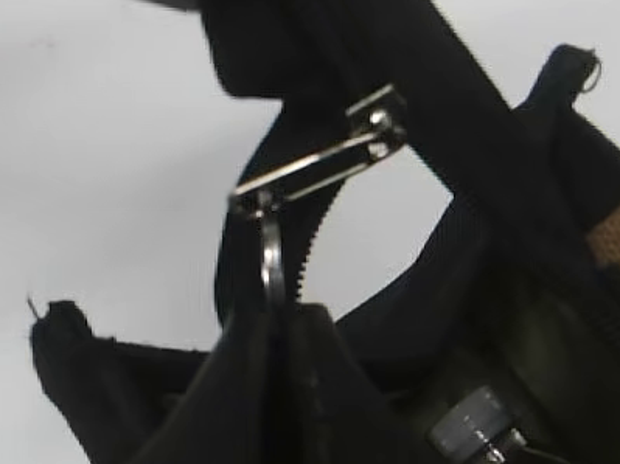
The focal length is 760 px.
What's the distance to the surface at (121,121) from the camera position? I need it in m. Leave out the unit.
0.380
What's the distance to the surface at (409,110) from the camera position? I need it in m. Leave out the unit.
0.104
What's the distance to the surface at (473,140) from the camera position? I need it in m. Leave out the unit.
0.111
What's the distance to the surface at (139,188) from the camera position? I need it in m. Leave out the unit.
0.364
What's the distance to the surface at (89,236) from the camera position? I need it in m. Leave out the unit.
0.356
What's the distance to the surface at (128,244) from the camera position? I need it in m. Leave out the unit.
0.353
